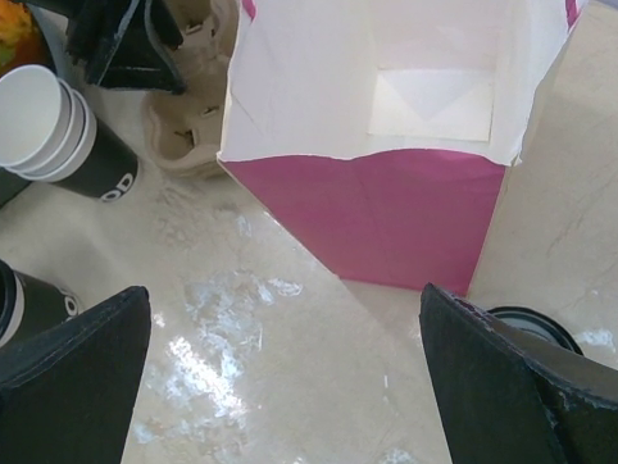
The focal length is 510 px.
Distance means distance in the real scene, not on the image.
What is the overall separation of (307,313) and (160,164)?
0.601 ft

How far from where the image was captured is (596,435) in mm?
66

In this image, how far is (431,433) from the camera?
1.288 ft

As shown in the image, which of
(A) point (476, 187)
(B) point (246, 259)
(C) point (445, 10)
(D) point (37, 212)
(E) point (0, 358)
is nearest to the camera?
(E) point (0, 358)

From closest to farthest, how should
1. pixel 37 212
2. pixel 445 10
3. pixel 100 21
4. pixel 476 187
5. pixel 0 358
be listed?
pixel 0 358 → pixel 476 187 → pixel 100 21 → pixel 445 10 → pixel 37 212

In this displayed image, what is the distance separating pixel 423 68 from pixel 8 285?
41.3 centimetres

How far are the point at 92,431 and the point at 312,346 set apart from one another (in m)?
0.34

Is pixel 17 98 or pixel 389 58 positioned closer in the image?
pixel 17 98

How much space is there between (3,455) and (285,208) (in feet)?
0.60

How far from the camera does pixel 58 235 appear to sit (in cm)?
53.6

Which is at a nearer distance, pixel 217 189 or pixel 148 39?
pixel 148 39

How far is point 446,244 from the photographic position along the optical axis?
270mm

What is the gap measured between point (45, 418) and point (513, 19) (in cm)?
39.0

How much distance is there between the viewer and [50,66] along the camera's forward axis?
0.57 m

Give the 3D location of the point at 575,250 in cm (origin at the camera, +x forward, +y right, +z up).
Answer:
(40.4, 21.0, -1.5)

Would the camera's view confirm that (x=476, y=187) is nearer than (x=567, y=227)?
Yes

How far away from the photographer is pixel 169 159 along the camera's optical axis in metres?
0.45

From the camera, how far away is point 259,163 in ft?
0.64

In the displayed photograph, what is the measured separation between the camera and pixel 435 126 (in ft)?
1.51

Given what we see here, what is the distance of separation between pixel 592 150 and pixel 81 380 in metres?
0.44

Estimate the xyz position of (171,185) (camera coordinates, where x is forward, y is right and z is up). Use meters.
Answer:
(0.517, -0.143, 0.048)

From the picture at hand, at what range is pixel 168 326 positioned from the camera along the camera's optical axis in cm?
47.3

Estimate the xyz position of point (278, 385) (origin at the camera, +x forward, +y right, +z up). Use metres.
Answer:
(0.432, -0.026, -0.132)
